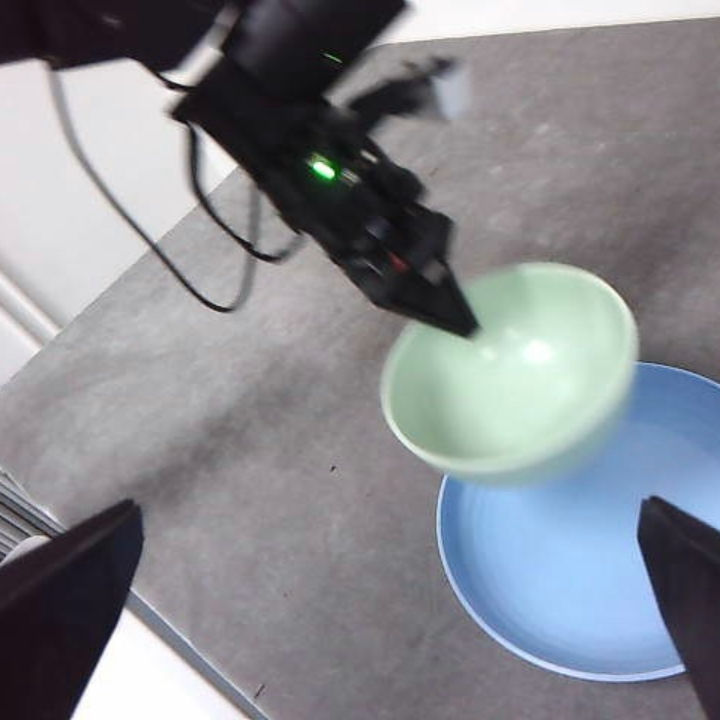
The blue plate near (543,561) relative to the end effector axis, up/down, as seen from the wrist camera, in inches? Estimate: 7 in down.
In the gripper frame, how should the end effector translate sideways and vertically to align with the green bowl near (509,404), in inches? Shift 3 in right and 4 in down.
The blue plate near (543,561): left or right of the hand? The blue plate near (543,561)? right.
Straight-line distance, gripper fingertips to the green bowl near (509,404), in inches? I estimate 11 in.
